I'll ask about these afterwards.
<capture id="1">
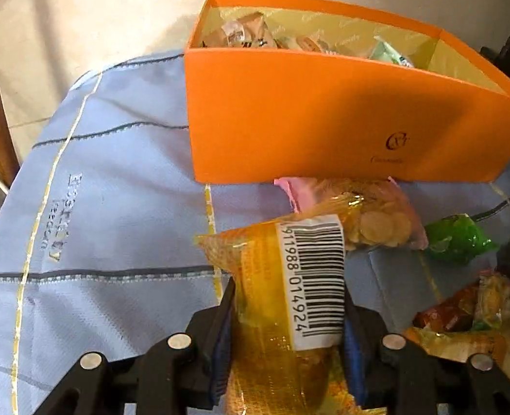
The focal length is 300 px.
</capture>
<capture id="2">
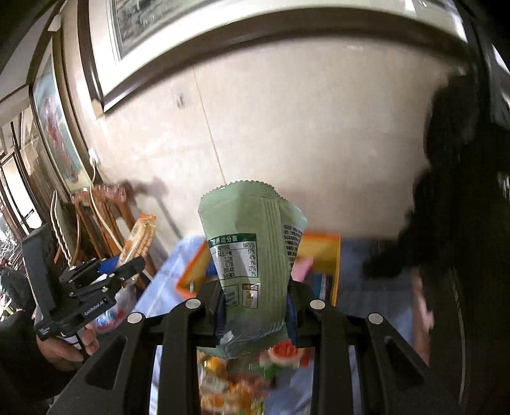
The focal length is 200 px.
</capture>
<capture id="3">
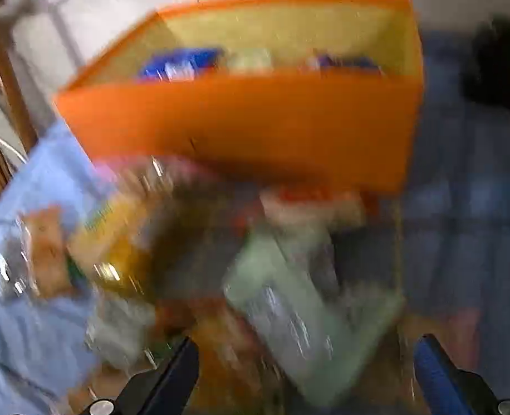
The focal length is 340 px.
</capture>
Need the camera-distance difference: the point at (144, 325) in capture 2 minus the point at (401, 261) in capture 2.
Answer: Roughly -301 mm.
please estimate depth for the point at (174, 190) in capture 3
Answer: Roughly 274 mm.
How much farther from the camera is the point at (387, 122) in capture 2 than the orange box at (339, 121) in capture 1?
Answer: 83 mm.
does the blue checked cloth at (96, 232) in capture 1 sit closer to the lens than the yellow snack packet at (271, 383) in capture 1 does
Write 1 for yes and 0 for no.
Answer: 0
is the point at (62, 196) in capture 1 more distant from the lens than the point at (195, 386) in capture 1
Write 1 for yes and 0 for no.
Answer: 1
